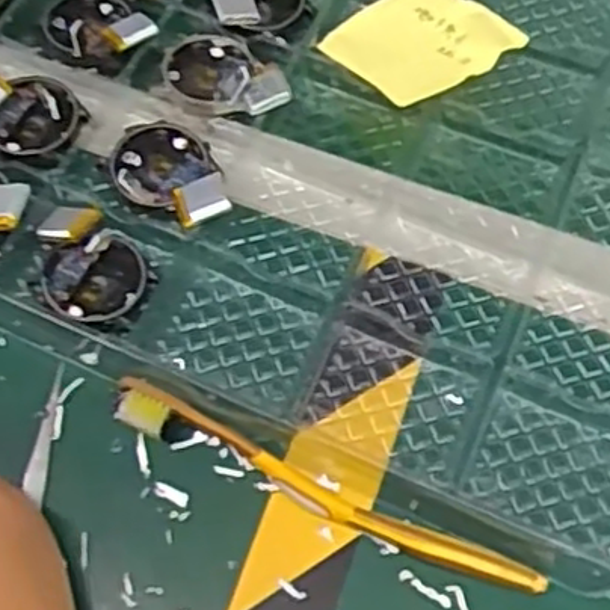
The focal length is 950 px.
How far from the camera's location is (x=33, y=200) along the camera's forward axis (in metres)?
0.415

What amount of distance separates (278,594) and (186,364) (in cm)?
9.9

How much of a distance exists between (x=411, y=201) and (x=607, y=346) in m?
0.106

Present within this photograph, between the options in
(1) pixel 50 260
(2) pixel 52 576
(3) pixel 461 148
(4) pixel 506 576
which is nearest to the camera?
(2) pixel 52 576

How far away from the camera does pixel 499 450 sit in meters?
0.389

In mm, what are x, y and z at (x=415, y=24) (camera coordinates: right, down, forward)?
(55, -139, 472)

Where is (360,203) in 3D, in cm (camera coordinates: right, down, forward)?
(2.5, -4.7, 43.5)

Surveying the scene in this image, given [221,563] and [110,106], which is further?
[110,106]

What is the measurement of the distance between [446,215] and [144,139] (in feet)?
0.470

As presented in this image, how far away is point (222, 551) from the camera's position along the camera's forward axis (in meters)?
0.374

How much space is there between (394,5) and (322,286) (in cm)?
15.9

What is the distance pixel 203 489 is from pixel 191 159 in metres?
0.150

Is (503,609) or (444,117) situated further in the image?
(444,117)

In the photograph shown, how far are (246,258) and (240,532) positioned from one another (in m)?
0.117

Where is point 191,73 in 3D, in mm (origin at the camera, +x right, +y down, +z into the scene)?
(-56, -114, 461)

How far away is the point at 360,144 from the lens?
1.512ft

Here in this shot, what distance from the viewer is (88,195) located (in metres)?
0.422

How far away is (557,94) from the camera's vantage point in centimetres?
47.0

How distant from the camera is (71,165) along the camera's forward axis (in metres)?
0.430

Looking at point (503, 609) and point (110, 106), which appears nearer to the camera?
point (503, 609)

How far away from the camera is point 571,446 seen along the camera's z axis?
0.391m

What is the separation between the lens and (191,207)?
408 millimetres

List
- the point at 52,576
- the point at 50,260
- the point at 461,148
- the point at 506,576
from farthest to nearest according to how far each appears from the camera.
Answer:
1. the point at 461,148
2. the point at 50,260
3. the point at 506,576
4. the point at 52,576
